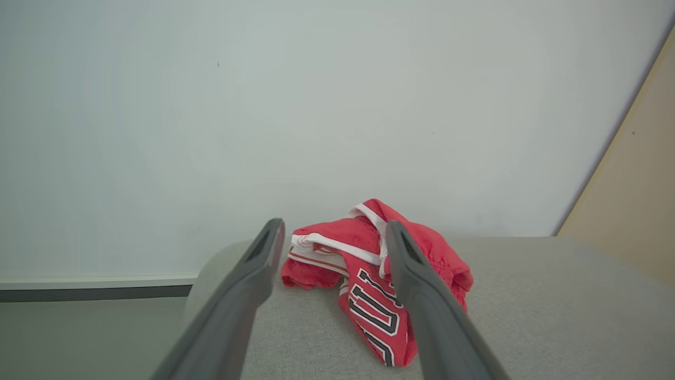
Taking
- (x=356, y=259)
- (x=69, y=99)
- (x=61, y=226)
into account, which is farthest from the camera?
(x=61, y=226)

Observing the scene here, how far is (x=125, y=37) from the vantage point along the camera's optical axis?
1.428 feet

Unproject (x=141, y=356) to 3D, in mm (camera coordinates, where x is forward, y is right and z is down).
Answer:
(554, -435, 329)

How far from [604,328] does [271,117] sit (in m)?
0.68

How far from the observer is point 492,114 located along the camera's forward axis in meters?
0.71

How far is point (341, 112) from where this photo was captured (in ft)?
1.99

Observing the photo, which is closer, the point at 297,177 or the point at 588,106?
the point at 297,177

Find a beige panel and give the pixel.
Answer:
(633, 184)

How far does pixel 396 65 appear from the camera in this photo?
58.9cm

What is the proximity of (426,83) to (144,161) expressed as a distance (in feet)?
2.20

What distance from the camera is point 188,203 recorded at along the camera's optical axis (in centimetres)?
60.1

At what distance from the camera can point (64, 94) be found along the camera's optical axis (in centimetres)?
44.3

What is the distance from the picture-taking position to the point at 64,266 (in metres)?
0.58

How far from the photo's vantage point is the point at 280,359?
0.26 metres

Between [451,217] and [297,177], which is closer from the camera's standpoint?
[297,177]

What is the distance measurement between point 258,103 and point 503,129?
69.3 centimetres

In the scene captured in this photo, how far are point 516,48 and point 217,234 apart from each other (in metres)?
0.91

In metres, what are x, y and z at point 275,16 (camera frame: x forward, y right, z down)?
(0.485, -0.116, -0.376)
